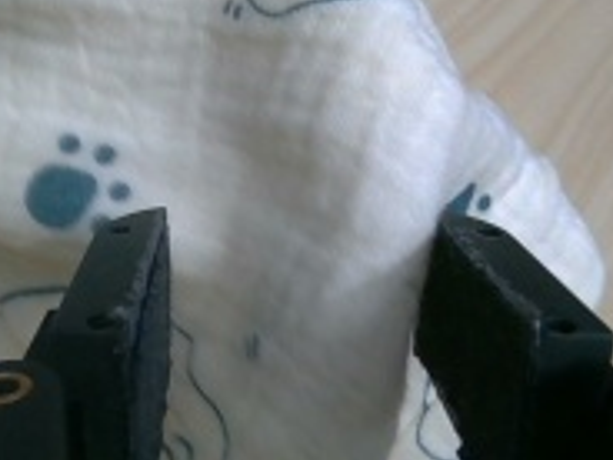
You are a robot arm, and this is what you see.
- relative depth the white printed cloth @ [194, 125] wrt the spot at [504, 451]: 32 mm
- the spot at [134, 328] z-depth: 76 mm
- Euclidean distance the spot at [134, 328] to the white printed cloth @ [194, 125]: 42 mm
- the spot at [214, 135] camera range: 108 mm
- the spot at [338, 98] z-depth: 98 mm
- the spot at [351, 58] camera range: 98 mm
